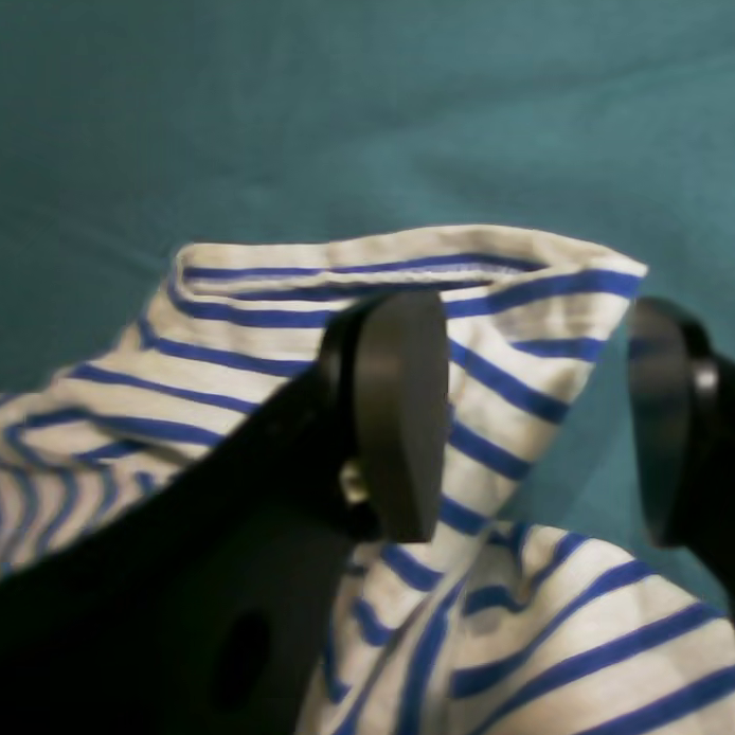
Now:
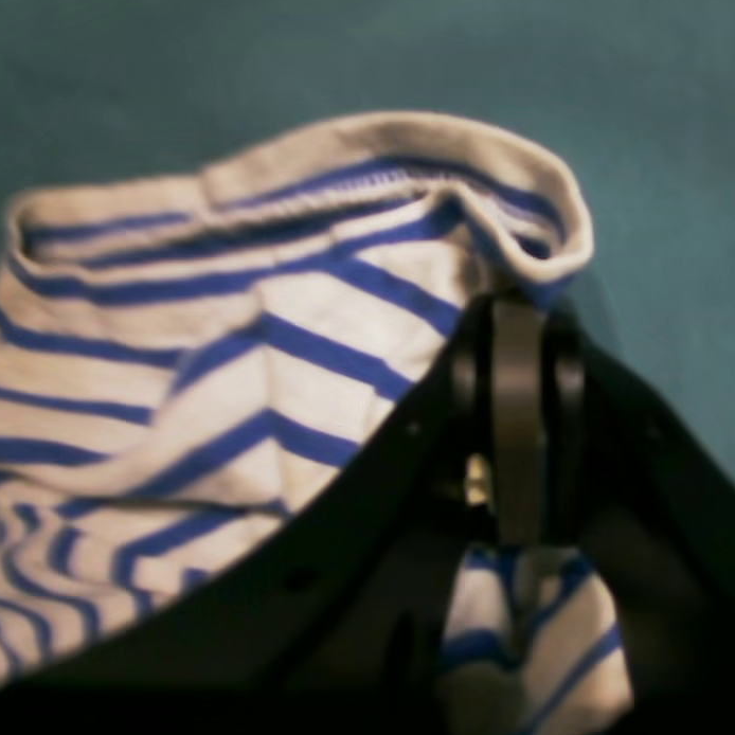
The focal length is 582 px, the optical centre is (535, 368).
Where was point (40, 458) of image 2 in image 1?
[182, 433]
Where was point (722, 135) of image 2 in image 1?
[684, 251]
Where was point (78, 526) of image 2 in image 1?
hidden
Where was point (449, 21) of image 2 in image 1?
[510, 159]
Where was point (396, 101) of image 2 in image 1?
[469, 206]
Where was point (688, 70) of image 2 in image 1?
[665, 209]
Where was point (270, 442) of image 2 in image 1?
hidden
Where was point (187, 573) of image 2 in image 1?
hidden
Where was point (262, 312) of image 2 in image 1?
hidden
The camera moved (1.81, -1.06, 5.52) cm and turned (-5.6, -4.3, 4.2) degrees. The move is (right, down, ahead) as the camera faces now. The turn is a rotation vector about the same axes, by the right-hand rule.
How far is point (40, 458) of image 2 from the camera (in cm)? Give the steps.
Match in image 1: (182, 433)
Lens distortion: small
Without the rotation = (182, 433) rotated by (5.6, 4.3, -4.2) degrees = (245, 397)
Shift in x = 245 - 40 = 205 px
Pixels from centre = 245 - 535 = -290 px
Depth = (focal length * move right - pixels from centre * move ahead) / shift = (582 * 1.81 - (-290) * 5.52) / 205 = (1053.42 - (-1600.8)) / 205 = 2654.22 / 205 = 12.9 cm
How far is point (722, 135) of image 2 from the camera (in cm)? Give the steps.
Match in image 1: (684, 251)
Lens distortion: small
Without the rotation = (684, 251) rotated by (5.6, 4.3, -4.2) degrees = (724, 174)
Shift in y = 174 - 135 = 39 px
Pixels from centre = 174 - 368 = -194 px
Depth = (focal length * move down - pixels from centre * move ahead) / shift = (582 * (-1.06) - (-194) * 5.52) / 39 = (-616.92 - (-1070.88)) / 39 = 453.96 / 39 = 11.6 cm
